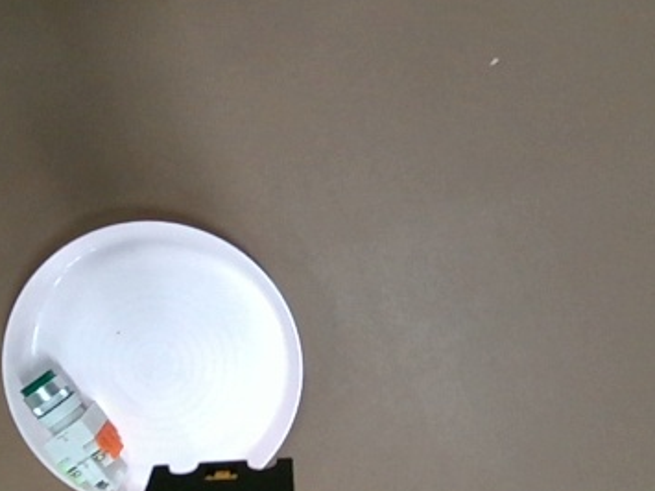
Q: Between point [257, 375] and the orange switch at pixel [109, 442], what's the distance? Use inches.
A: 3.9
